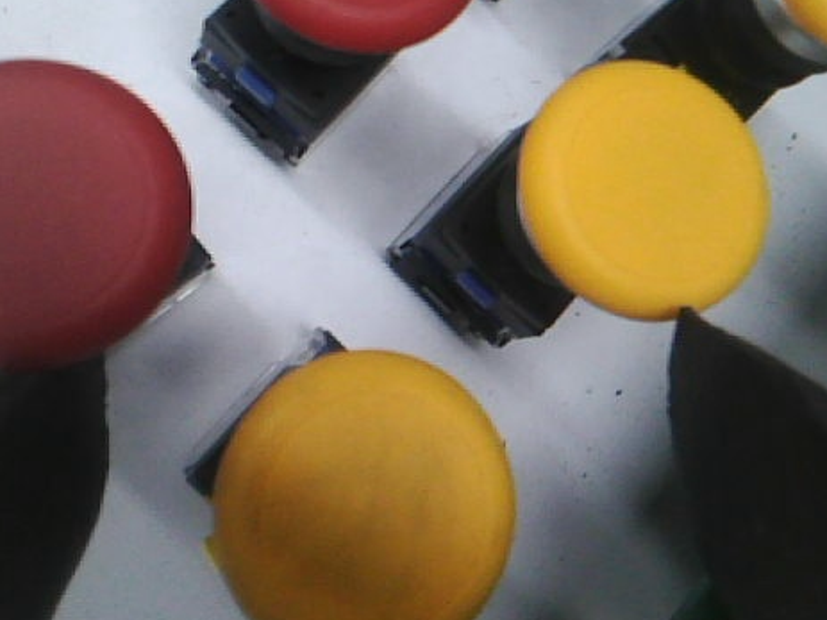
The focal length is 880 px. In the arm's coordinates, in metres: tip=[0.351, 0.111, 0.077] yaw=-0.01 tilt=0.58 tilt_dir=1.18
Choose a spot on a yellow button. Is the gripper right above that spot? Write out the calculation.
Yellow button: at (359, 501)
Spot straight below the gripper: (384, 446)
Gap right in the image ≈ -0.004 m
Gap up in the image ≈ -0.006 m
Image right, in the arm's axes = (cos(yaw), sin(yaw)) = (cos(-0.01), sin(-0.01)) = (1.000, -0.010)
Image up, in the arm's axes = (-sin(yaw), cos(yaw)) = (0.010, 1.000)
Move = gap right * image right + gap up * image up = -0.004 * (1.000, -0.010) + (-0.006) * (0.010, 1.000) = (-0.004, -0.006) m
New position = tip + move = (0.351, 0.111) + (-0.004, -0.006) = (0.347, 0.105) m
Length of the move = sqrt((-0.004)^2 + (-0.006)^2) = 0.007 m
Lined up (within 0.02 m)? 0.007 < 0.02, so yes
